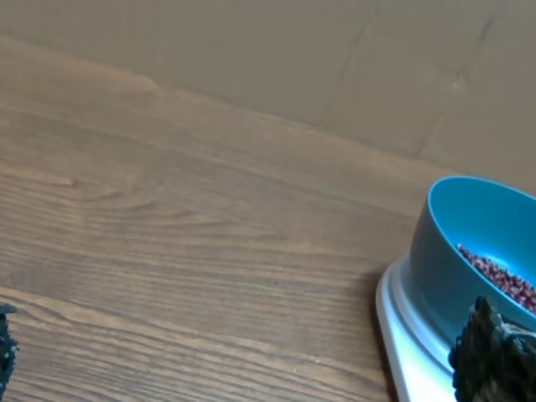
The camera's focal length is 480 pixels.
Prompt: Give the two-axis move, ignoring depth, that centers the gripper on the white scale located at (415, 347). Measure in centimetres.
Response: right by 11.4, down by 17.5

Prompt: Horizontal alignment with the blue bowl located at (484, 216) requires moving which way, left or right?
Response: right

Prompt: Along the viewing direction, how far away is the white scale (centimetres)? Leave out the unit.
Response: 31.3

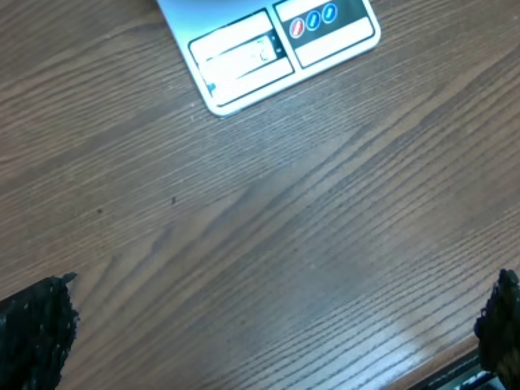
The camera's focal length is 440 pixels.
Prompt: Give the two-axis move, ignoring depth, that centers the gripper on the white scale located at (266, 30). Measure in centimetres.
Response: left by 1.6, up by 0.7

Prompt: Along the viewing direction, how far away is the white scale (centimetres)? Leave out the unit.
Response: 34.0

